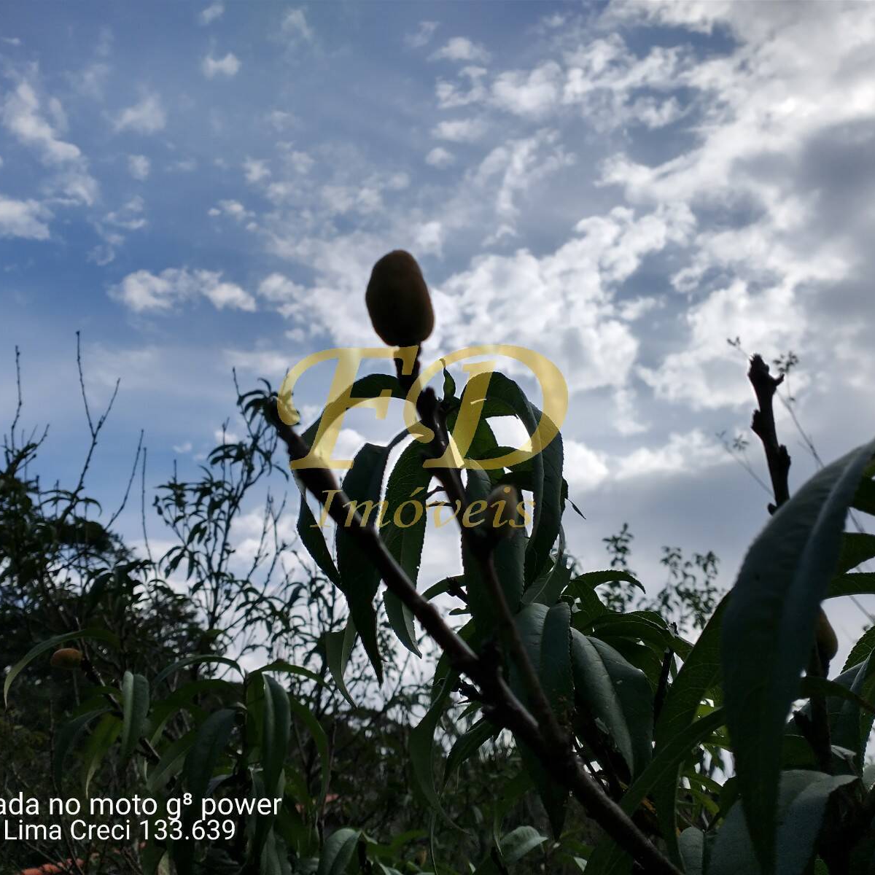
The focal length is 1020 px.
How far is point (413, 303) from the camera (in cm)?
42.8
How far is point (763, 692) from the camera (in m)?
0.302
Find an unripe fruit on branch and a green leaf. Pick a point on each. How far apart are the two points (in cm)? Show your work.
Unripe fruit on branch: at (399, 300), depth ≈ 42.6 cm
Green leaf: at (353, 551), depth ≈ 44.9 cm
Difference in the image plane ≈ 10.9 cm
Depth difference = 44.9 − 42.6 = 2.3 cm
Straight-line distance = √(difference in the image plane² + depth difference²) = √(10.9² + 2.3²) = 11.1 cm
